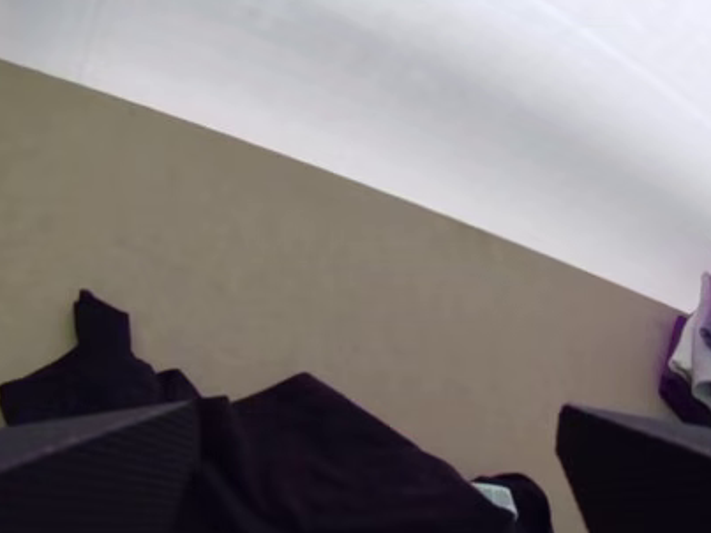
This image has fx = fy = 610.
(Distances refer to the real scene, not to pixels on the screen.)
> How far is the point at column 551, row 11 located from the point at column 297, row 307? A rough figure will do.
33 cm.
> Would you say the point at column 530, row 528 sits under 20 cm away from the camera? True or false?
False.
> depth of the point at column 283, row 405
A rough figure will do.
38 cm.
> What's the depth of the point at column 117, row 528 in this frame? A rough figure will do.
8 cm.
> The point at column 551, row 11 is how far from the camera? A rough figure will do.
47 cm.
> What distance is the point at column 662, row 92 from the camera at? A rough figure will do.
54 cm.
